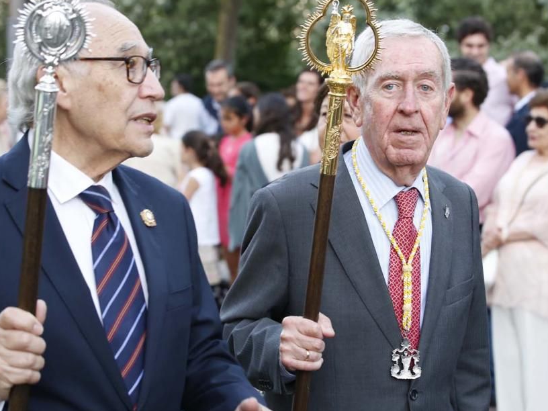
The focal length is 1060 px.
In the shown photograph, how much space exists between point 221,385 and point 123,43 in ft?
3.03

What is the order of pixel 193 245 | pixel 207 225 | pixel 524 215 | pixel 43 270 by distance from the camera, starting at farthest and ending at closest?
1. pixel 207 225
2. pixel 524 215
3. pixel 193 245
4. pixel 43 270

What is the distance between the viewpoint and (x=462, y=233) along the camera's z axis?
3.27 meters

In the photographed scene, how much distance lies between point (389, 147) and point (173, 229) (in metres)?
0.71

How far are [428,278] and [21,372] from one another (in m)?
1.32

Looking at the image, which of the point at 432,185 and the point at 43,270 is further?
the point at 432,185

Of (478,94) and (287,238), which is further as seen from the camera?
(478,94)

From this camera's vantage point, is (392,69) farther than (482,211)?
No

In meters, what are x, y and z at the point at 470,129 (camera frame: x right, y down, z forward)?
(1.24, -0.48, 6.67)

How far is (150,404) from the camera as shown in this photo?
2.63m

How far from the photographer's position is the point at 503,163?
22.1ft

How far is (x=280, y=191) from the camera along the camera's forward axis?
10.4 feet

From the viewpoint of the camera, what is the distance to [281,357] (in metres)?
2.73

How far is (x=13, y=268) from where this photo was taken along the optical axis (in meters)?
2.46

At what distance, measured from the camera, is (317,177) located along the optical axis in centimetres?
319

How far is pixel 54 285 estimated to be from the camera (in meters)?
2.49

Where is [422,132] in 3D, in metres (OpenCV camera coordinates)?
(0.44, -0.21, 3.11)

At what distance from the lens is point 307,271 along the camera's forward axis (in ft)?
9.94

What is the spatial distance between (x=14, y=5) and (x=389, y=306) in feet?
55.8

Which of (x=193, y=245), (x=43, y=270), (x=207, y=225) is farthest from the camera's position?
(x=207, y=225)

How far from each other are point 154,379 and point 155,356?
2.3 inches

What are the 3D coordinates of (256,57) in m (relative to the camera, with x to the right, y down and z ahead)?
(-0.48, -4.14, 29.60)

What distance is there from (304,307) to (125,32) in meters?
0.84
